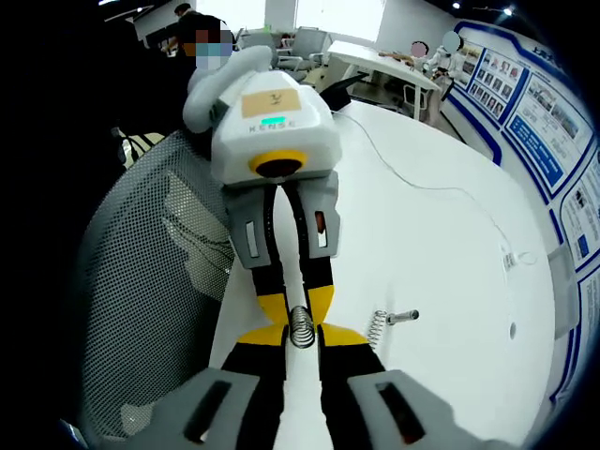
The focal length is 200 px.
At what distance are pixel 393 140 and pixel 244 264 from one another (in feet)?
1.61

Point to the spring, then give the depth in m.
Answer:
(300,329), 0.114 m

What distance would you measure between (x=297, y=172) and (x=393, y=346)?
0.800 ft

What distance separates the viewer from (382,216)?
1.031ft

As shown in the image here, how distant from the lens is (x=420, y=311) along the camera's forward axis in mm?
237

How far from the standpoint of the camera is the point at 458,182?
400mm

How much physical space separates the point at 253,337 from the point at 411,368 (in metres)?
0.25

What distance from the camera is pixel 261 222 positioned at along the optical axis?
13.6cm

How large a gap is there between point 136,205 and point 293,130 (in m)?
0.18

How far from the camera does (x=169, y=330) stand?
0.560 feet

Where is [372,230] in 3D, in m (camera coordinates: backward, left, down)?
(-0.298, -0.108, -0.002)

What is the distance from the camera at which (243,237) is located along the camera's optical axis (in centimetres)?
13.5

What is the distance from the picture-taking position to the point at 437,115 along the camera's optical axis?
5.750 feet

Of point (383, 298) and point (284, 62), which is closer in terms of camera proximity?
point (383, 298)

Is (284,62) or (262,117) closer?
(262,117)

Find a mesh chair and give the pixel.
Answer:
[142,280]

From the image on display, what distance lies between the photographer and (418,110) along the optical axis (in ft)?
4.90

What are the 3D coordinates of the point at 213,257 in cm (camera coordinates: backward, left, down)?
(-25.1, 12.4, 3.6)

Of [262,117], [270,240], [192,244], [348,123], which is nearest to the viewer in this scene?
[262,117]
